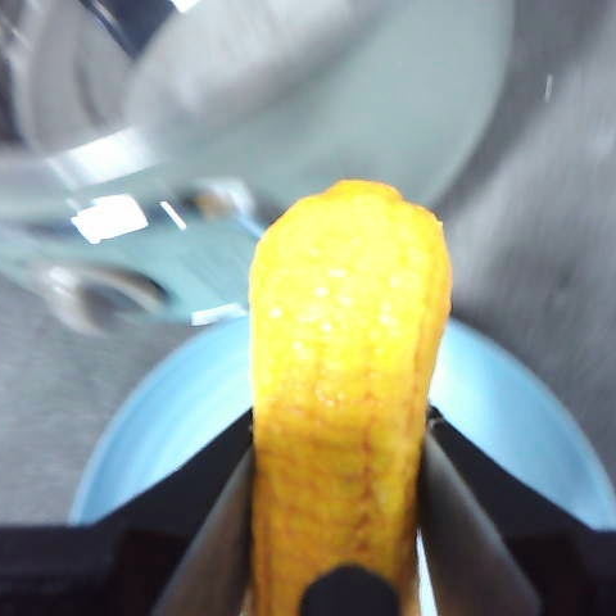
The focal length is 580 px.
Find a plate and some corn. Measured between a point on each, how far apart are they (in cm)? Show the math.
Plate: pixel (164, 425), depth ≈ 24.3 cm
Corn: pixel (349, 386), depth ≈ 9.3 cm
Difference across the image ≈ 8.4 cm
Depth difference = 24.3 − 9.3 = 15.0 cm
Straight-line distance = √(difference across the image² + depth difference²) = √(8.4² + 15.0²) = 17.2 cm
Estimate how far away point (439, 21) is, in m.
0.15
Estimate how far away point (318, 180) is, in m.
0.17
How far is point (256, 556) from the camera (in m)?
0.10
